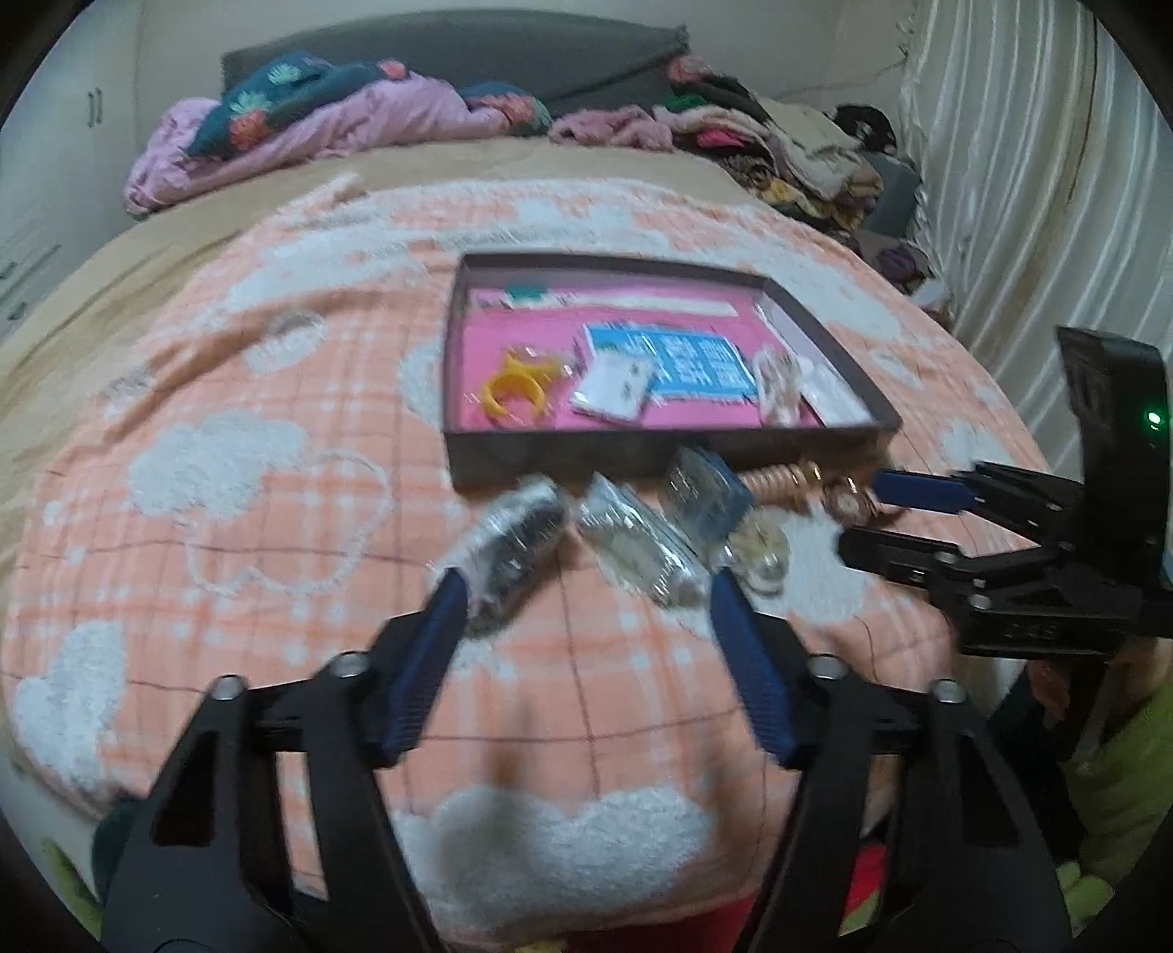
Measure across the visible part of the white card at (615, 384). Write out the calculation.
Real size ≈ 4.4 cm
Opposite edges: (583, 374), (649, 396)
Size in the image = √((649 - 583)² + (396 - 374)²) = 70 px
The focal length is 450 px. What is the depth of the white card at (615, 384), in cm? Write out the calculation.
Distance from the camera = focal length × real size / size in the image = 450 × 4.4 / 70 = 28.3 cm
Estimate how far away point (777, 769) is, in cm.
15.5
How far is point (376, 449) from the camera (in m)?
0.23
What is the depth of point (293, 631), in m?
0.16
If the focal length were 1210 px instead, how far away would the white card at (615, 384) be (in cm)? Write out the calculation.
Distance from the camera = focal length × real size / size in the image = 1210 × 4.4 / 70 = 76.1 cm
